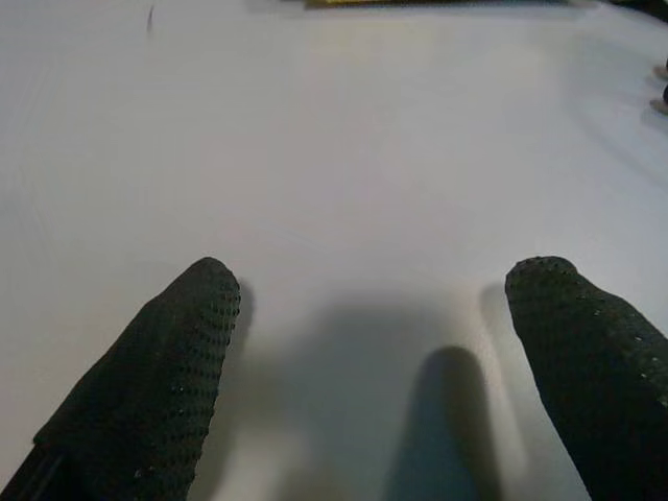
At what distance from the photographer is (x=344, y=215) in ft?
0.425

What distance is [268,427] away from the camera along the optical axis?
9.1 centimetres

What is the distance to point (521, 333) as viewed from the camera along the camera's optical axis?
92 millimetres

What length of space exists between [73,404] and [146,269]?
5.7 cm

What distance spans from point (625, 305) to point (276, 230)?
0.285 feet

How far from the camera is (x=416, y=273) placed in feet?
0.385

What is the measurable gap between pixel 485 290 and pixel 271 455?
0.227 ft

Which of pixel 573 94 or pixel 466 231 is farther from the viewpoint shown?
pixel 573 94

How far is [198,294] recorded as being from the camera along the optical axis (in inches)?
3.10

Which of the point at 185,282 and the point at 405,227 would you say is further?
the point at 405,227

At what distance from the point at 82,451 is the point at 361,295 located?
0.237ft

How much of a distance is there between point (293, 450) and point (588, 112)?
7.06 inches

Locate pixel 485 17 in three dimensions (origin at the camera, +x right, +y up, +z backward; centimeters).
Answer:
(8.3, 13.0, -23.3)

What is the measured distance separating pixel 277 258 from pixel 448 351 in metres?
0.052

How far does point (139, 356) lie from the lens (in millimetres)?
63

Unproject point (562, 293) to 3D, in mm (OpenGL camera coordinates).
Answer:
(42, -8, -78)

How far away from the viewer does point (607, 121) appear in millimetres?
176

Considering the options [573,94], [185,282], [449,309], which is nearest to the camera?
[185,282]

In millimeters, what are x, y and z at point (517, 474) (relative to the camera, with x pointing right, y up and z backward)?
(38, -47, -87)

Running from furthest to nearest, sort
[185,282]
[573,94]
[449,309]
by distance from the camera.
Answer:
[573,94] → [449,309] → [185,282]

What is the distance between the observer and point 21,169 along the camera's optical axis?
0.430 ft

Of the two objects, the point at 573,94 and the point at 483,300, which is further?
the point at 573,94

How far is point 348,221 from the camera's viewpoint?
128 millimetres
